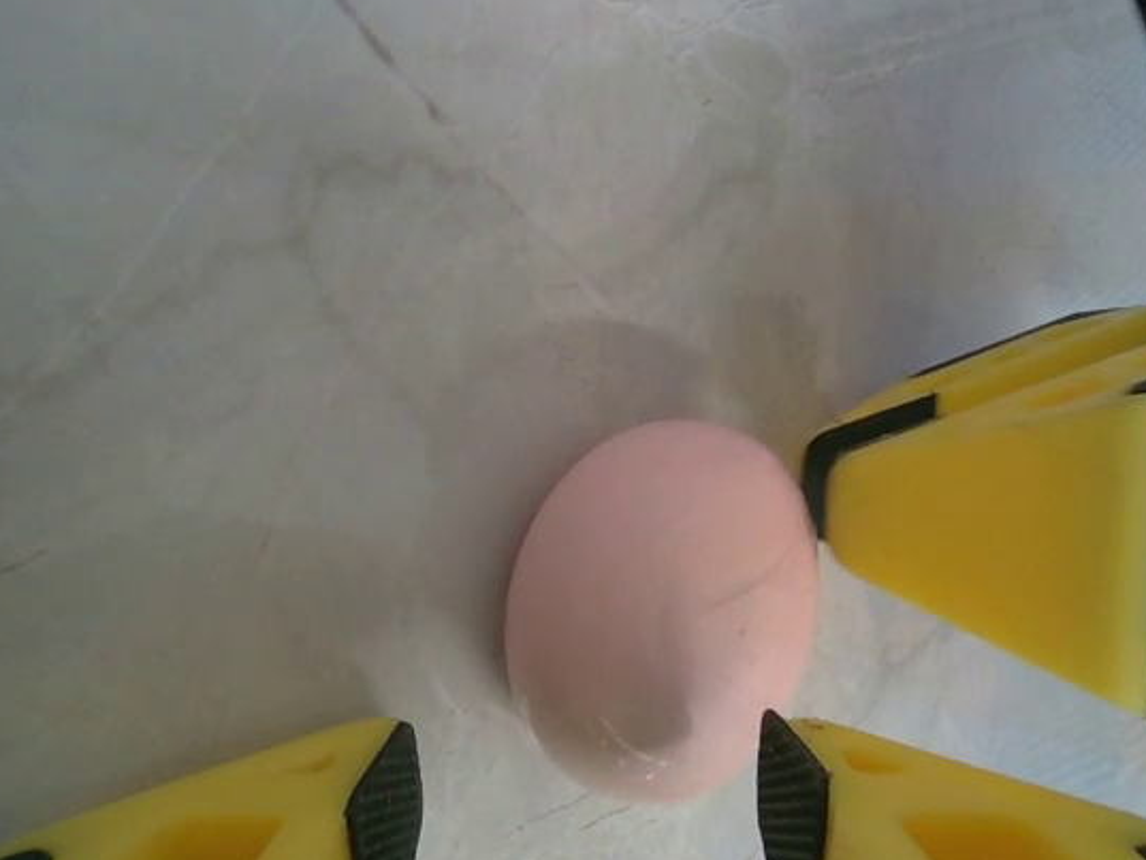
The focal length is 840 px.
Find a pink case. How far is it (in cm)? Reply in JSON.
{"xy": [660, 604], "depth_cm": 9.5}
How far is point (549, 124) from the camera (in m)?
0.10
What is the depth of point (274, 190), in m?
0.08
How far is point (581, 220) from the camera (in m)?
0.11
